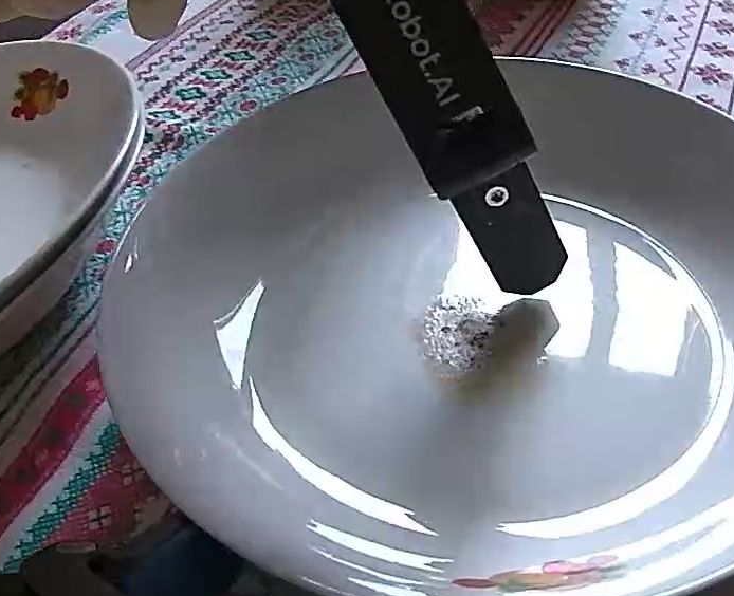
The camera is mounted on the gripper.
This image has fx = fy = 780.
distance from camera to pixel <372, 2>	4.9 inches
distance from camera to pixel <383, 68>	5.1 inches
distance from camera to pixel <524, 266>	6.5 inches
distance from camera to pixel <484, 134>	5.3 inches
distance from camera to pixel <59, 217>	9.6 inches
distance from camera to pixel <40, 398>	7.9 inches
